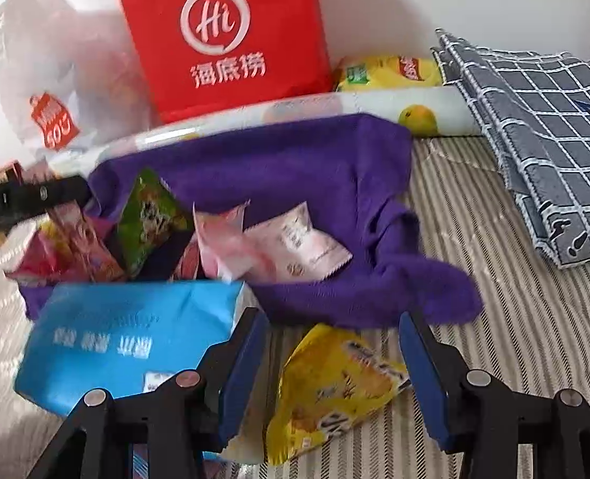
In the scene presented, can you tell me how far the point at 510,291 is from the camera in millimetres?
181

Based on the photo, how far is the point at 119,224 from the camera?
242mm

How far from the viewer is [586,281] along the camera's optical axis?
0.537 ft

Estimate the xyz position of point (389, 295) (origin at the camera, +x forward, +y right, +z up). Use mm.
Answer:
(169, 50, -30)

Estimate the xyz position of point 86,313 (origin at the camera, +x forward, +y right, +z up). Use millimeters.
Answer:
(158, -122, -42)

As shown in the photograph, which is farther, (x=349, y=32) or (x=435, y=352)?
(x=349, y=32)

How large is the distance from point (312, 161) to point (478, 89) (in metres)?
0.18

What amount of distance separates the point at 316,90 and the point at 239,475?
1.211 ft

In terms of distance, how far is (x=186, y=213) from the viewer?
27.2cm

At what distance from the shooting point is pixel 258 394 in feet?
0.52

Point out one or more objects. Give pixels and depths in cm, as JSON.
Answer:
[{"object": "green packet", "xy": [152, 219], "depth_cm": 24.1}, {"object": "pink packets", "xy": [285, 246], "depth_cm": 22.0}, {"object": "checked cushion", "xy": [572, 150], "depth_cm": 21.1}, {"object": "blue tissue pack", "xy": [125, 337], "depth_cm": 14.2}, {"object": "yellow chip bag", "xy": [385, 73], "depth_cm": 36.5}, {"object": "yellow snack packet", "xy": [338, 390], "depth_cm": 13.8}]

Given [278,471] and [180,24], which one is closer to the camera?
[278,471]

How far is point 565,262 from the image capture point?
0.16 meters

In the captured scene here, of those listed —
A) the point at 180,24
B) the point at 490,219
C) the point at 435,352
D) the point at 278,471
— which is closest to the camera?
the point at 435,352

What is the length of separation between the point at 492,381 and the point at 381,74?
388 mm

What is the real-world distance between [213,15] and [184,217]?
229mm

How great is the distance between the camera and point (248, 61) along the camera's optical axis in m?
0.33

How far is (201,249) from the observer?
0.17 meters
